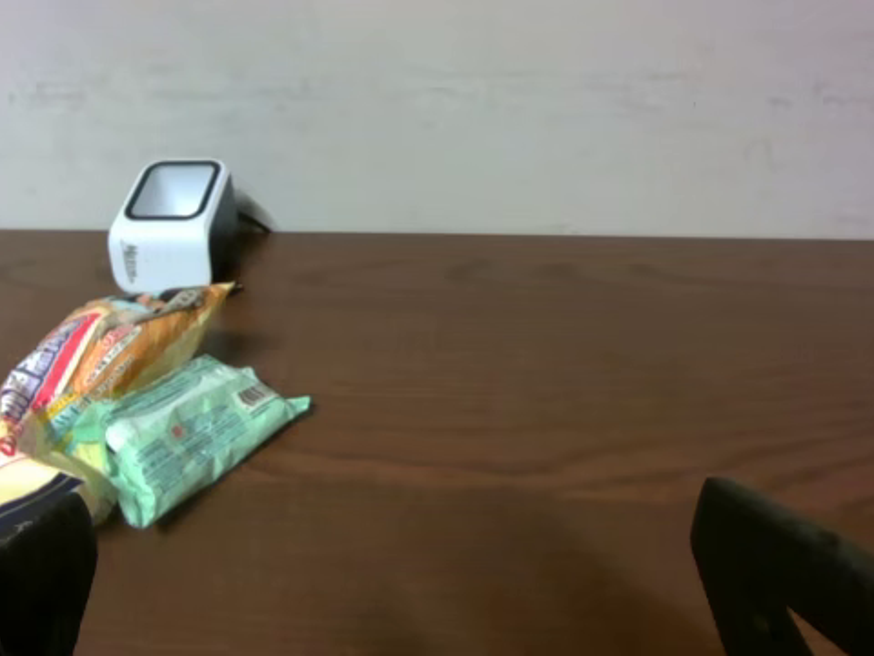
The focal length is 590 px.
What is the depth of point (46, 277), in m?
0.548
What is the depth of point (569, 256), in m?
0.551
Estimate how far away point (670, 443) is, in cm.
33.7
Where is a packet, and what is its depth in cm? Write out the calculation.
Location: (181, 429)
Edge pixels: (164, 380), (225, 471)
Size in pixels = sqrt((225 - 164)^2 + (471 - 380)^2) = 110 px
Actual size: about 6.2 cm
Distance = focal length * actual size / size in pixels = 590 * 6.2 / 110 = 33.3 cm
